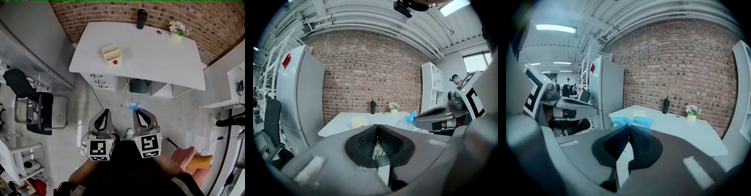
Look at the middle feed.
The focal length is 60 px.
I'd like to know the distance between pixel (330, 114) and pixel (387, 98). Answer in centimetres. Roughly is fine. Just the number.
104

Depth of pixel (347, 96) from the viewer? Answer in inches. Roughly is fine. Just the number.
34

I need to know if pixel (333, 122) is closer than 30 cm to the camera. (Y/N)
N

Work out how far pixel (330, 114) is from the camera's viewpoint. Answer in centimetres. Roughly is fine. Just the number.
81

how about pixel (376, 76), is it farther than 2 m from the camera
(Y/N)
N

